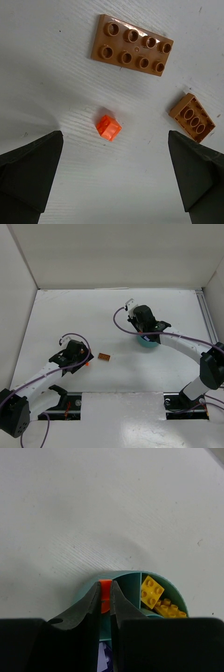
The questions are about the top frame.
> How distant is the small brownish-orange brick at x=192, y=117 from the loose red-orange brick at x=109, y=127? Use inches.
It's about 3.9 in.
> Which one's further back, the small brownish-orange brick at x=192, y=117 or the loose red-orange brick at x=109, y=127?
The small brownish-orange brick is the more distant one.
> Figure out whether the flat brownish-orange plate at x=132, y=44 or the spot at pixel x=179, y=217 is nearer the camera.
The flat brownish-orange plate at x=132, y=44 is in front.
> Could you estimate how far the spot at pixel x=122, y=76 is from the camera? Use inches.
Roughly 6.2 in from the viewpoint.
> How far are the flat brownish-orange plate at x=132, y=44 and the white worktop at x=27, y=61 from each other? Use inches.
About 3.0 in.
